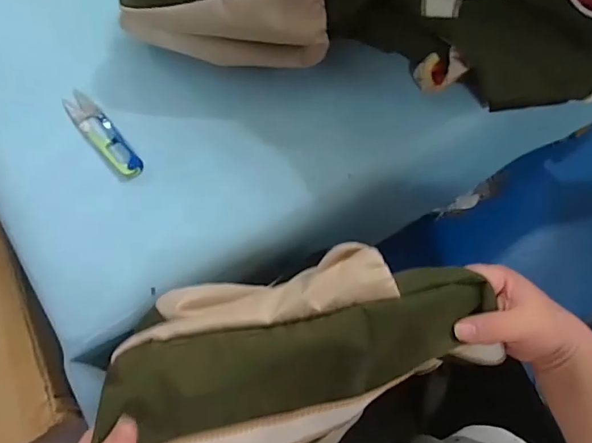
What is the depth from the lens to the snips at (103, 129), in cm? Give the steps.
Edges: (71, 98), (137, 176)
Physical size across the line of sight: about 10.2 cm
Apparent size = sqrt((137 - 71)^2 + (176 - 98)^2) = 102 px
Focal length: about 460 px
Distance = focal length * physical size / apparent size = 460 * 10.2 / 102 = 46.0 cm
